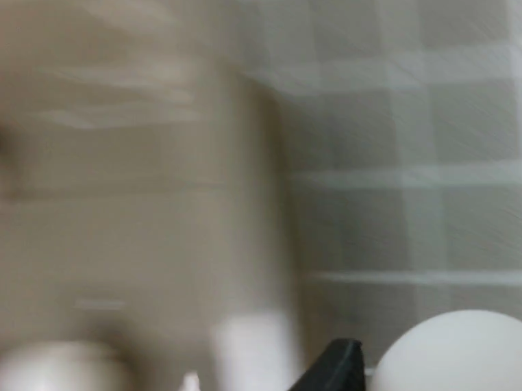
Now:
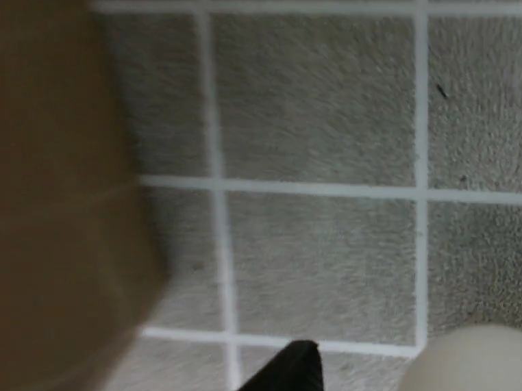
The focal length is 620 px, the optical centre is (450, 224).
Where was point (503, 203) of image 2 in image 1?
out of view
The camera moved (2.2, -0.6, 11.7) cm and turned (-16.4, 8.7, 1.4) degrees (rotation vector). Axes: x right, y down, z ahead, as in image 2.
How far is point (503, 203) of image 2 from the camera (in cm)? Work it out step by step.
In image 1: out of view, so can't triangulate
Depth by eye ≈ 14.2 cm
